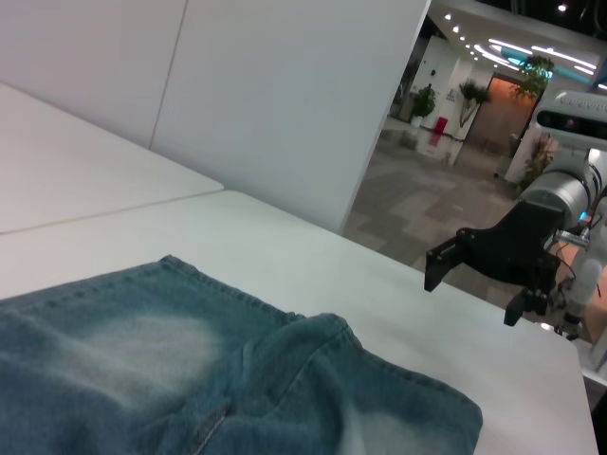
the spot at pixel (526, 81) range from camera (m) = 5.389
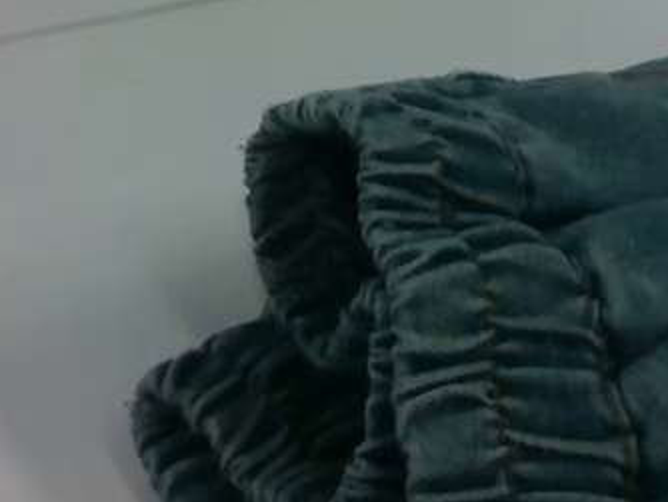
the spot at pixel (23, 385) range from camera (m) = 0.266
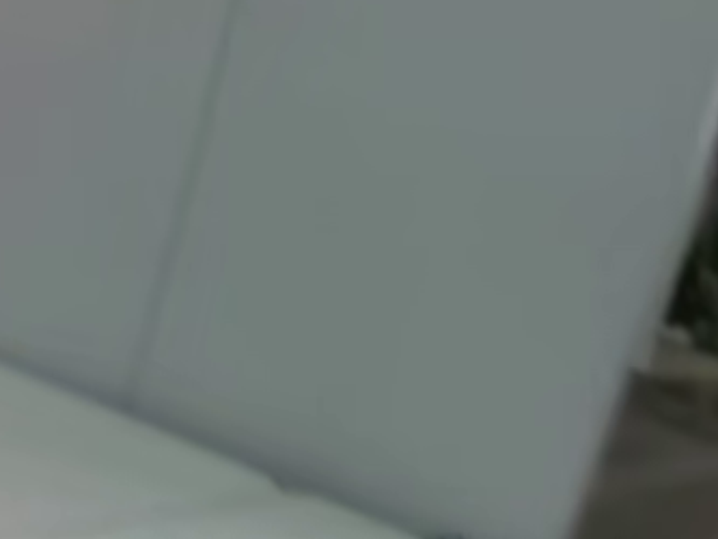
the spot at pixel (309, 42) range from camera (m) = 1.058
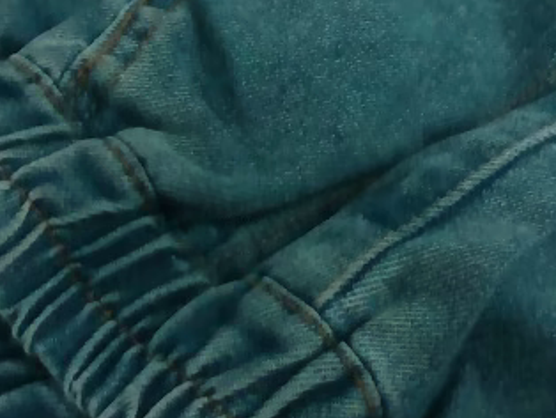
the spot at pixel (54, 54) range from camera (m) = 0.240
